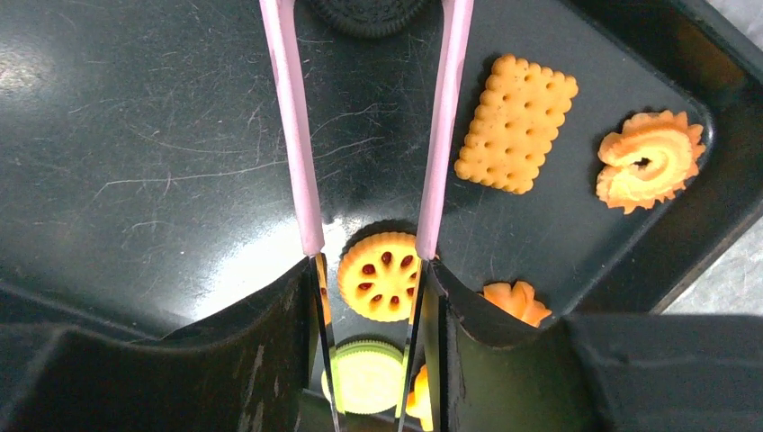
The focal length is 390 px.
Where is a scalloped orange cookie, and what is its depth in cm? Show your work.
Location: (525, 99)
Edges: (493, 186), (540, 65)
Size in pixels = √((540 − 493)² + (186 − 65)²) = 130 px
Actual size ≈ 4.6 cm
Depth = focal length × actual size ÷ size in pixels = 390 × 4.6 ÷ 130 = 13.8 cm
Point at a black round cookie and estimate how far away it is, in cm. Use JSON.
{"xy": [366, 18], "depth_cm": 12.1}
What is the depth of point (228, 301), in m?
0.18
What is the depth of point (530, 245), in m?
0.18
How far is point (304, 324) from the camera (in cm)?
9.9
